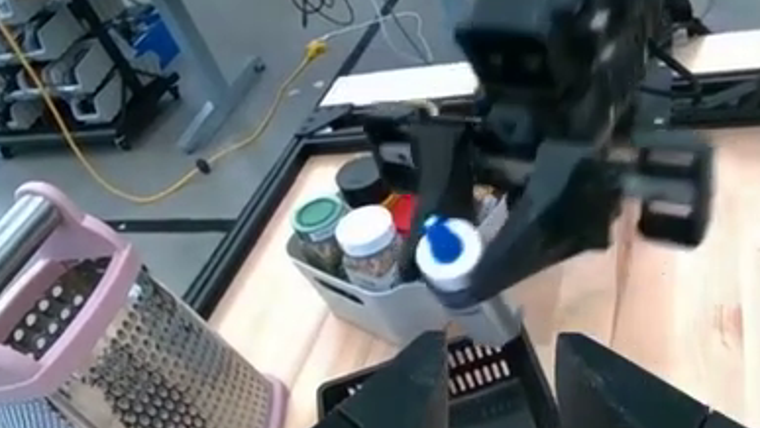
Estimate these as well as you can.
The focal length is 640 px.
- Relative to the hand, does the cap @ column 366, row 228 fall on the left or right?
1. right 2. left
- 2
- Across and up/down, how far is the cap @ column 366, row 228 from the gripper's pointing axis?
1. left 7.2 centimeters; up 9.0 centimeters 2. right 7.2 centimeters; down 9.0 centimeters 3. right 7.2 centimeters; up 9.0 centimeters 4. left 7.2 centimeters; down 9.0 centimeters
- 4
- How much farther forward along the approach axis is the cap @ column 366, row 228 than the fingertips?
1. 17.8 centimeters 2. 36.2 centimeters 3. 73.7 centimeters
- 2
